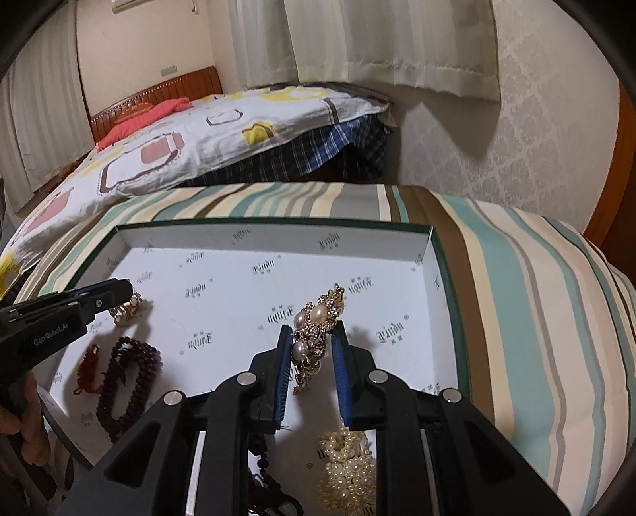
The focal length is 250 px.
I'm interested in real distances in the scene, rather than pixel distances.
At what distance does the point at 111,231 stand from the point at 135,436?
27.0cm

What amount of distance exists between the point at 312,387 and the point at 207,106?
1367 millimetres

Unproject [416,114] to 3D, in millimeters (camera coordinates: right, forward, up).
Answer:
(339, 604, 505)

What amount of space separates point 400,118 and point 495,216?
2.029 ft

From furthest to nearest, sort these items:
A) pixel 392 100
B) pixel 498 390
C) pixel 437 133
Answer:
1. pixel 392 100
2. pixel 437 133
3. pixel 498 390

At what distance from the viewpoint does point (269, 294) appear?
174 millimetres

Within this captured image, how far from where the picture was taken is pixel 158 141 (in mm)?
533

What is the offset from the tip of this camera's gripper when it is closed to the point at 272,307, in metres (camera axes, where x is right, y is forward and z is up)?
(-0.028, 0.036, 0.012)

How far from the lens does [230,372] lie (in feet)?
0.44

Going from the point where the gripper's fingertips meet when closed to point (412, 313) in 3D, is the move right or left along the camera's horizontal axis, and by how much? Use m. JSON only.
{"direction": "right", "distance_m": 0.067}

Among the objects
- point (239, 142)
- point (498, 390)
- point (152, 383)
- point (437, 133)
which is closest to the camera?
point (498, 390)

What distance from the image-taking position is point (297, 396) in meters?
0.12

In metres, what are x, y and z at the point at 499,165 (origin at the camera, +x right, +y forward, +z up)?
(0.515, 0.463, 0.290)

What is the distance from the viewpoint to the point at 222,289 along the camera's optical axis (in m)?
0.18

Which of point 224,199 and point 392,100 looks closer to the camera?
point 224,199

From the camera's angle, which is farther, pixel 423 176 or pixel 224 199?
pixel 423 176

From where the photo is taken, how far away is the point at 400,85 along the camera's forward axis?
1.873ft

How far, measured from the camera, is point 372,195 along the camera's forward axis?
276 millimetres

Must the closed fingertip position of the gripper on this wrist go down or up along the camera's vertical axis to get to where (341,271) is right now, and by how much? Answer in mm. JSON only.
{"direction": "up", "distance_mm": 37}

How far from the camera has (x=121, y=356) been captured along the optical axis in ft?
0.42

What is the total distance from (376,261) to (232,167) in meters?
0.52

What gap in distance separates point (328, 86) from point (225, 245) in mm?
927

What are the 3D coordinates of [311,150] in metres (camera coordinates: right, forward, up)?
(0.004, 0.653, 0.358)

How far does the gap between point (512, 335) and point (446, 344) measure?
0.229 ft

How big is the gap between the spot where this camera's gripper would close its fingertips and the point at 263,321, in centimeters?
4.4

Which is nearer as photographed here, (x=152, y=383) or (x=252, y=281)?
(x=152, y=383)

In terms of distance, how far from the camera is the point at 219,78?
5.888 ft
